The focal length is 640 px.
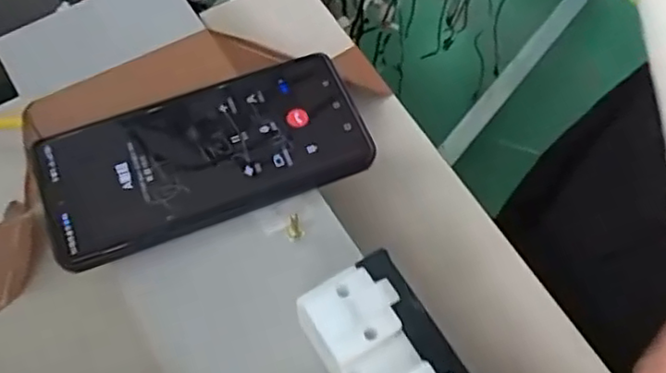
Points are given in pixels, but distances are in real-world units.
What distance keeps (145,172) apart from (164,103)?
0.04 m

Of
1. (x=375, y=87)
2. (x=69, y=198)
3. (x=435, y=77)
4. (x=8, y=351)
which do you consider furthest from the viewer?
(x=435, y=77)

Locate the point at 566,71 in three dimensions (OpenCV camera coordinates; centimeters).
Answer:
(55.9, -27.6, 154.2)

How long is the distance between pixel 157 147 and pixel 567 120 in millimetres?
1385

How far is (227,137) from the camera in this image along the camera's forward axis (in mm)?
338

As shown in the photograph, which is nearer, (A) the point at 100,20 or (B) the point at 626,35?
(A) the point at 100,20

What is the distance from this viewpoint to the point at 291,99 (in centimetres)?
35.1

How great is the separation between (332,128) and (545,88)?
1.29 metres

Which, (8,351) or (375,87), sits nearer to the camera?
(8,351)

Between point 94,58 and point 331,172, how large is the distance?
0.582ft

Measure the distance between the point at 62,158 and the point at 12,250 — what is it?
10.5 cm

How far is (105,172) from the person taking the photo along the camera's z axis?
328mm

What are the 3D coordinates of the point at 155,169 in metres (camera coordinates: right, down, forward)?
(-0.090, -0.009, 0.328)

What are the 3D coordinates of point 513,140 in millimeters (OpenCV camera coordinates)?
(420, -106, 1496)

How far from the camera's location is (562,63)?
5.023 feet

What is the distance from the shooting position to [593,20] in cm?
157.5

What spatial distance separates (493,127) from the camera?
58.28 inches

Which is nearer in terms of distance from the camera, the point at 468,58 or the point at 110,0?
the point at 110,0

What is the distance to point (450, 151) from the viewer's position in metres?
1.45

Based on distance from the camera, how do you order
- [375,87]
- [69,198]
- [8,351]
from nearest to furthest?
[69,198], [8,351], [375,87]

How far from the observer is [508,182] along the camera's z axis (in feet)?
4.86

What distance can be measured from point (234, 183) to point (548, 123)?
1331 millimetres

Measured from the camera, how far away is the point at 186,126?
1.113 feet
